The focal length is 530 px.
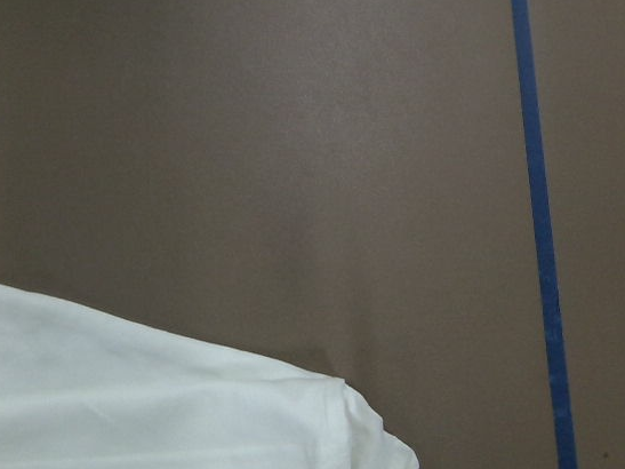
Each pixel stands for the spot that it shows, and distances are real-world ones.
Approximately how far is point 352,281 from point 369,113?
9.3cm

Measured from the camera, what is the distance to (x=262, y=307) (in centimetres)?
26.6

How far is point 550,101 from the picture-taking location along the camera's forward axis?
1.000 ft

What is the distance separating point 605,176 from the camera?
0.301 metres

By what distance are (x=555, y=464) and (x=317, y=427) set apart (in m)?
0.123

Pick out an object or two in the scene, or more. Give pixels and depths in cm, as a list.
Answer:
- cloth (103, 406): 24.8 cm

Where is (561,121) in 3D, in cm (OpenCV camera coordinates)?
(14.2, -6.4, 30.3)

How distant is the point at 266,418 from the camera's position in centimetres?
25.5

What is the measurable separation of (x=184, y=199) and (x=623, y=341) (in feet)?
0.797

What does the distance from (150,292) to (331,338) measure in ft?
0.307

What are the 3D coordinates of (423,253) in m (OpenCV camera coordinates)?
(0.058, 0.010, 0.281)

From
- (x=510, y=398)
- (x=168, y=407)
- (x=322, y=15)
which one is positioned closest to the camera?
(x=168, y=407)

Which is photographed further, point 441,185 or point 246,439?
point 441,185

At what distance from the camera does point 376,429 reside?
25.4cm

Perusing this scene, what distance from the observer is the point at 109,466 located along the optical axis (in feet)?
0.798

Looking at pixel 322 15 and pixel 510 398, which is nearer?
pixel 510 398

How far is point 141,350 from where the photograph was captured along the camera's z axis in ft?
0.831

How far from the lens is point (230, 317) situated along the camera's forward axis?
10.38 inches
